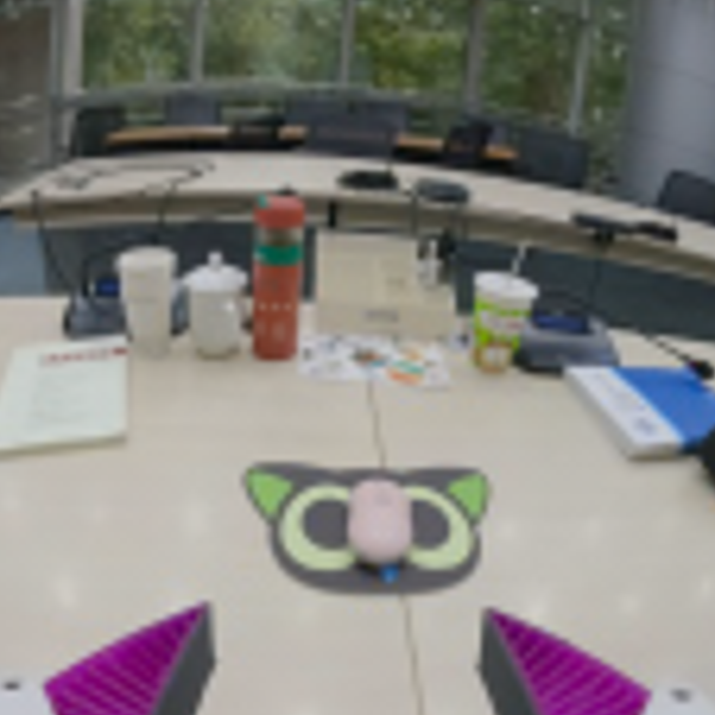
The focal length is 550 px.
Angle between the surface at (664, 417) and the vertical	88 deg
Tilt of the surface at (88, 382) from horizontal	1 deg
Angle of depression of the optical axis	28 deg
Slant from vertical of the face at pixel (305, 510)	89 deg
